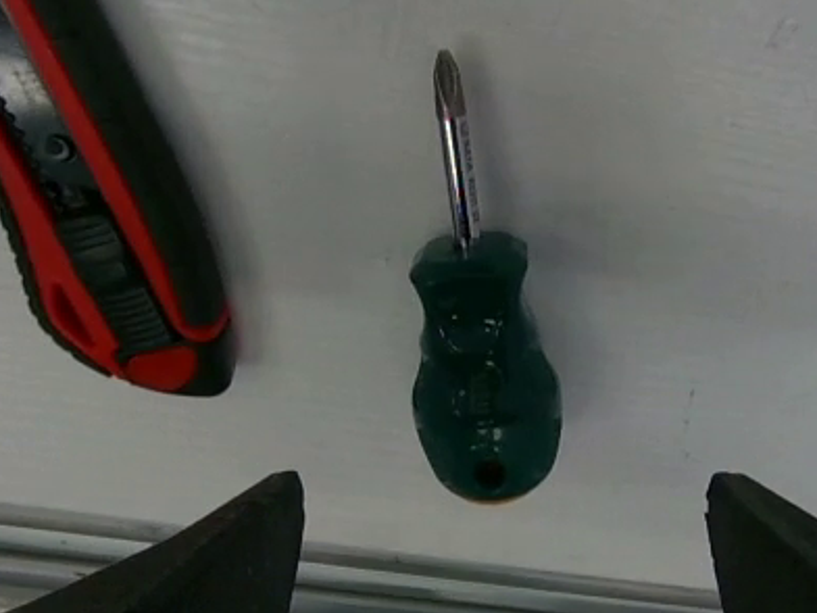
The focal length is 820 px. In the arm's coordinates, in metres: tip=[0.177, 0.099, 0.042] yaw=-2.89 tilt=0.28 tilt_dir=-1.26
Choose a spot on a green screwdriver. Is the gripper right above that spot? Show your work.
Green screwdriver: at (486, 363)
Where the gripper would land: (503, 418)
Error right in the picture ~ -0.003 m
Error up in the picture ~ 0.011 m
Picture right, in the arm's axes = (cos(yaw), sin(yaw)) = (cos(-2.89), sin(-2.89)) = (-0.969, -0.249)
Picture up, in the arm's axes = (-sin(yaw), cos(yaw)) = (0.249, -0.969)
Move = error right * picture right + error up * picture up = -0.003 * (-0.969, -0.249) + 0.011 * (0.249, -0.969) = (0.006, -0.010) m
Target = tip + move = (0.177, 0.099) + (0.006, -0.010) = (0.183, 0.089) m
Length of the move = sqrt(0.006**2 + (-0.010)**2) = 0.012 m
Lined up (within 0.02 m)? 0.012 < 0.02, so yes
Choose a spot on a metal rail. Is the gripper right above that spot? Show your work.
Metal rail: at (461, 582)
Where the gripper would land: (503, 418)
Error right in the picture ~ -0.014 m
Error up in the picture ~ -0.085 m
Picture right, in the arm's axes = (cos(yaw), sin(yaw)) = (cos(-2.89), sin(-2.89)) = (-0.969, -0.249)
Picture up, in the arm's axes = (-sin(yaw), cos(yaw)) = (0.249, -0.969)
Move = error right * picture right + error up * picture up = -0.014 * (-0.969, -0.249) + (-0.085) * (0.249, -0.969) = (-0.008, 0.086) m
Target = tip + move = (0.177, 0.099) + (-0.008, 0.086) = (0.169, 0.185) m
Length of the move = sqrt((-0.008)**2 + 0.086**2) = 0.086 m
Lined up (within 0.02 m)? 0.086 >= 0.02, so no
